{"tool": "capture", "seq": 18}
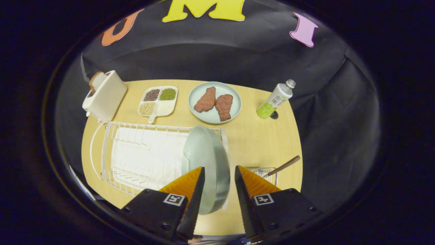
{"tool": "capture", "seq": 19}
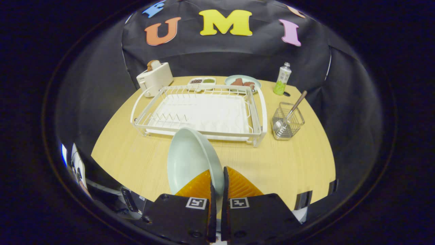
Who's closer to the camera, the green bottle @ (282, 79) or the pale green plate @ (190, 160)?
The pale green plate.
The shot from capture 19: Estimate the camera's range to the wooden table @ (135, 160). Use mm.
Around 263 millimetres.
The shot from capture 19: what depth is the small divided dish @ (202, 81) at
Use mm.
Around 611 millimetres.
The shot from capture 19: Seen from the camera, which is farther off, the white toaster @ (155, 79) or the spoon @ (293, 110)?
The white toaster.
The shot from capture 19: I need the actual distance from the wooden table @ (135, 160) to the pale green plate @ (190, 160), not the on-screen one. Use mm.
Around 234 millimetres.
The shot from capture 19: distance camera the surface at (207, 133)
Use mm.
Around 263 millimetres.
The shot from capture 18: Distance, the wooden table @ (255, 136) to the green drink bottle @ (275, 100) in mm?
Around 174 millimetres.
